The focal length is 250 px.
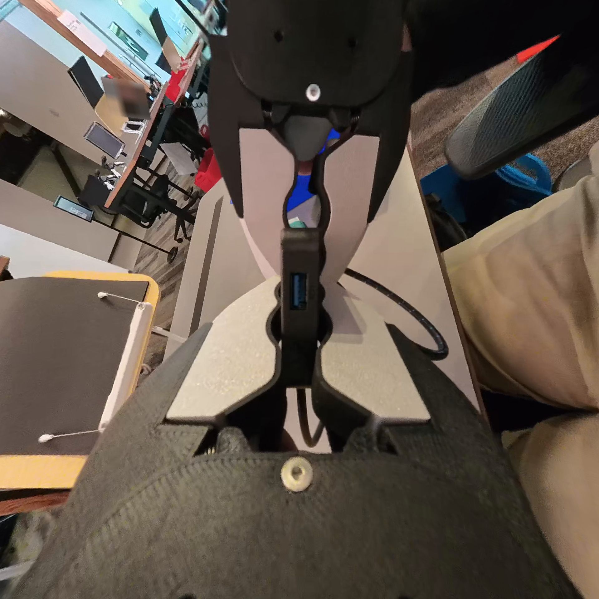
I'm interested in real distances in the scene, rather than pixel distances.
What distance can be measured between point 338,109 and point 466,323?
0.922 feet

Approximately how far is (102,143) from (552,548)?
401.4 cm

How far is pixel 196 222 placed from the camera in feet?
3.119

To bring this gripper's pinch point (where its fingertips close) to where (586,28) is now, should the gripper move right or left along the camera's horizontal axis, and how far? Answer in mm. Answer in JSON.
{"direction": "right", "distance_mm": 230}

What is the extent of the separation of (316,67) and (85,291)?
1.787 ft

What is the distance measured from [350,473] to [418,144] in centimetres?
157.3

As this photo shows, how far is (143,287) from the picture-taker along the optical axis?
477 millimetres

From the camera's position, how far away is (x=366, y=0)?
9.8cm

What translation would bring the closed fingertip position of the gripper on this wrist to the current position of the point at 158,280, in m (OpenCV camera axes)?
(-1.921, -0.255, 3.277)

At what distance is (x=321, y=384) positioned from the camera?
71mm

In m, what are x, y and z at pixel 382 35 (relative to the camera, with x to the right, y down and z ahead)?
(0.034, -0.108, 0.103)

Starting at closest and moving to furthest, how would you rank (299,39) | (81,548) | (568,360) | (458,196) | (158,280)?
1. (81,548)
2. (299,39)
3. (568,360)
4. (458,196)
5. (158,280)

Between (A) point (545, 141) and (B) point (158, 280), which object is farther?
(B) point (158, 280)

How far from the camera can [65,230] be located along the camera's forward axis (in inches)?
179.37

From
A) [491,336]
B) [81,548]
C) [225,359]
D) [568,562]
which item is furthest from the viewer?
[491,336]

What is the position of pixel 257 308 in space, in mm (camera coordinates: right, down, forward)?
(-17, 4, 101)

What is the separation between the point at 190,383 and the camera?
0.071 metres

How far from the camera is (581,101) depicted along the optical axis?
0.195 metres

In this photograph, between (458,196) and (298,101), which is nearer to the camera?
(298,101)

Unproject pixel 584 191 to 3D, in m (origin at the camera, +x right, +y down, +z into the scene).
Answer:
(0.280, -0.106, 0.247)

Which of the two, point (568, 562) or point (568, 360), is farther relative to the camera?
point (568, 360)

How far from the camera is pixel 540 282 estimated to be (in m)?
0.245

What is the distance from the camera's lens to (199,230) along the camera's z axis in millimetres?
899

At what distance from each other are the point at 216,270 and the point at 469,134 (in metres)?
0.606

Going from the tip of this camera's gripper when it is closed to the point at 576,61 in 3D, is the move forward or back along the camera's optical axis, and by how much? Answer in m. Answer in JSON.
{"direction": "forward", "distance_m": 0.060}

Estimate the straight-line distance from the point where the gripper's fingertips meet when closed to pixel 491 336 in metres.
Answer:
0.256

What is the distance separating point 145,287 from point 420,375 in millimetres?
521
